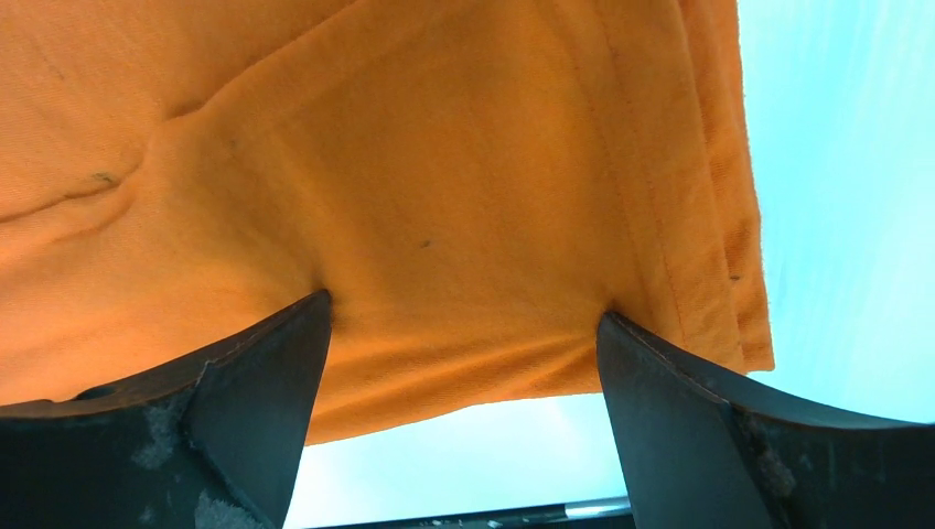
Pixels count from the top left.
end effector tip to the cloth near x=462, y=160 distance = 5.5 centimetres
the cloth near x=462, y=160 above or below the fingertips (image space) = above
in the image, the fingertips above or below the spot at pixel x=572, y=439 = above
